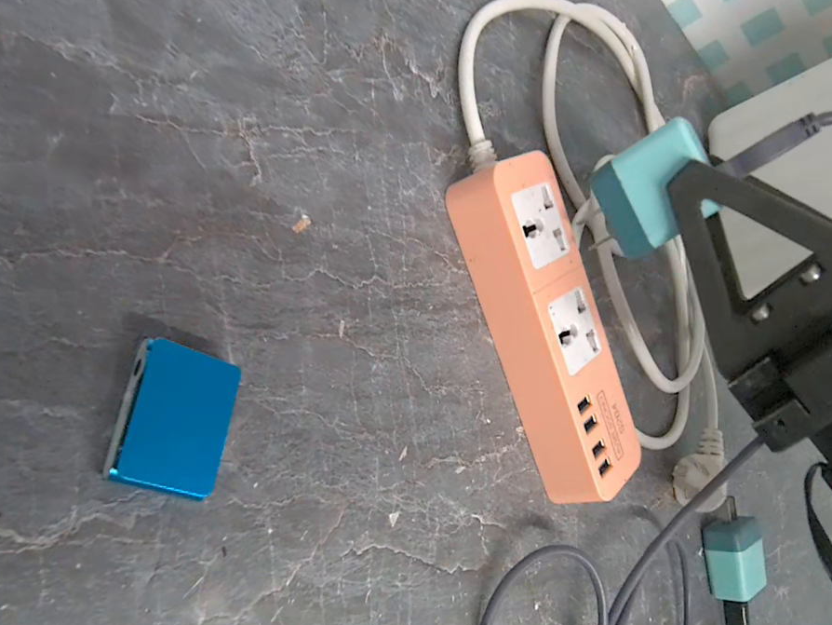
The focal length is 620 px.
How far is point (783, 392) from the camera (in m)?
0.24
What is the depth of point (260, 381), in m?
0.21
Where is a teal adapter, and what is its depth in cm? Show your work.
Location: (630, 183)
Edge pixels: (630, 147), (674, 216)
Span in pixels = sqrt((674 - 630)^2 + (216 - 147)^2) = 82 px
Actual span: about 3.3 cm
Distance from the camera = focal length * actual span / span in pixels = 620 * 3.3 / 82 = 25.0 cm
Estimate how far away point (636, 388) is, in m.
0.39
